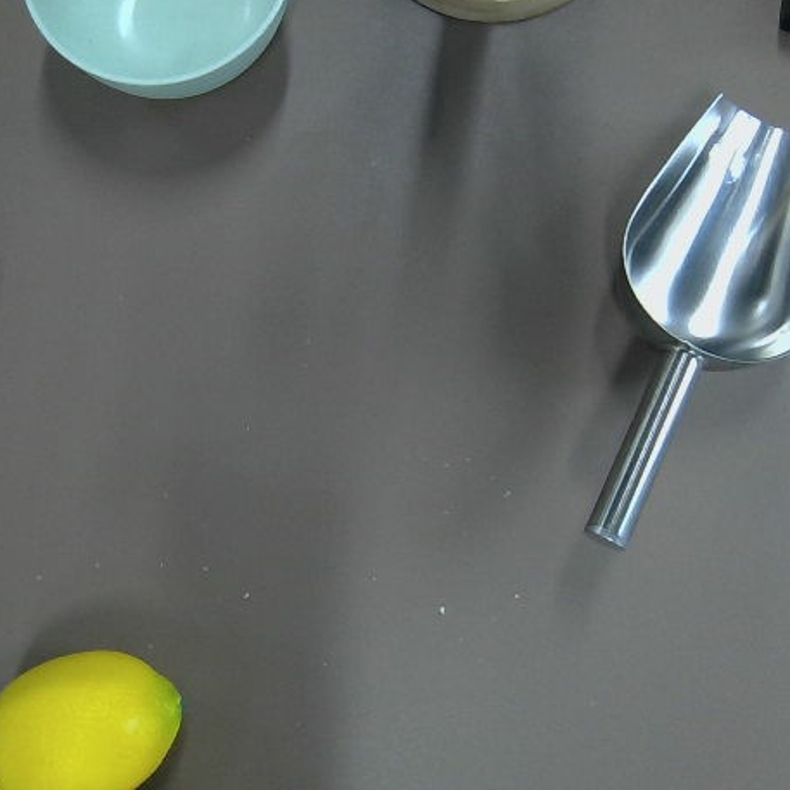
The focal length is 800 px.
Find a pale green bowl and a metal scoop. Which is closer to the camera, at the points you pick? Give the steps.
Pale green bowl: at (156, 28), depth ≈ 43.3 cm
Metal scoop: at (733, 229), depth ≈ 38.8 cm
Comparison: 38.8 < 43.3
Closer to the camera: metal scoop
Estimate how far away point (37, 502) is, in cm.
41.1
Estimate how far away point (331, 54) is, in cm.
43.4
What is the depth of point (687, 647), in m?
0.385
